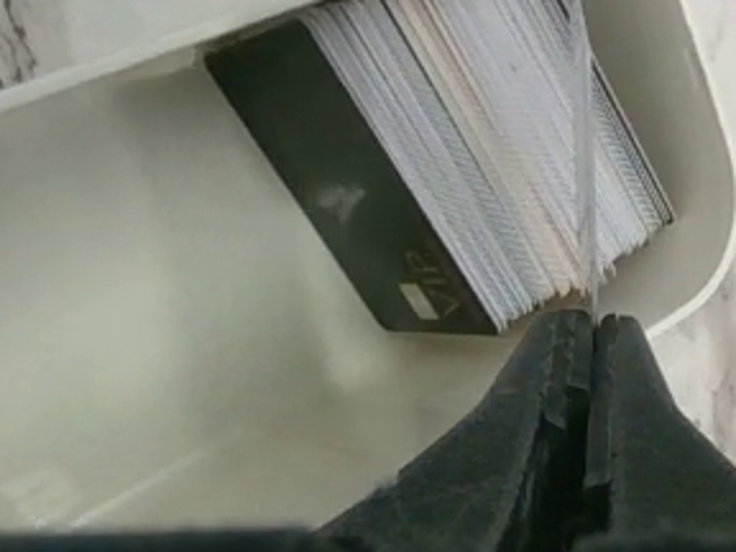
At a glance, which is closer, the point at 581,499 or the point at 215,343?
the point at 581,499

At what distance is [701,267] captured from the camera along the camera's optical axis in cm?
27.1

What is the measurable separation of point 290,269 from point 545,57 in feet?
0.285

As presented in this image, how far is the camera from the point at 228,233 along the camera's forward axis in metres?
0.293

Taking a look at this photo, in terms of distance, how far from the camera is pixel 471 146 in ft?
0.849

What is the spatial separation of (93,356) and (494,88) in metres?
0.112

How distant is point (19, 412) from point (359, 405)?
8.1cm

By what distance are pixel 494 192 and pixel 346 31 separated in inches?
2.00

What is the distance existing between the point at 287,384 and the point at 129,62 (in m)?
0.092

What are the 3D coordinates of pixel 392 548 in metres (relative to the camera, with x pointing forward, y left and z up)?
(0.077, -0.002, -0.018)

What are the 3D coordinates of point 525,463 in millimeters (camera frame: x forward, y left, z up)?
(93, -13, -16)

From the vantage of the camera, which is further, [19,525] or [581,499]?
[19,525]

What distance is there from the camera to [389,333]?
0.311 m

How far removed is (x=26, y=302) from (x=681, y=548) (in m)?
0.254

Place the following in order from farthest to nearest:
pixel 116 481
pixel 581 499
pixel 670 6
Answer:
pixel 116 481 → pixel 670 6 → pixel 581 499

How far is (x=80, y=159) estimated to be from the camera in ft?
0.909

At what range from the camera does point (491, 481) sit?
90 millimetres

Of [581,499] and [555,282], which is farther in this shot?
[555,282]

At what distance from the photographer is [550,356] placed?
12.3 cm

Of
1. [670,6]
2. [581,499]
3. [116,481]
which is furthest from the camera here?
[116,481]

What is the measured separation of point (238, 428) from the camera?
29.7cm

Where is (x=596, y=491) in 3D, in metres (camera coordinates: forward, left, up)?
(0.086, -0.018, -0.017)

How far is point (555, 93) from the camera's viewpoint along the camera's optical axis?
0.268 m
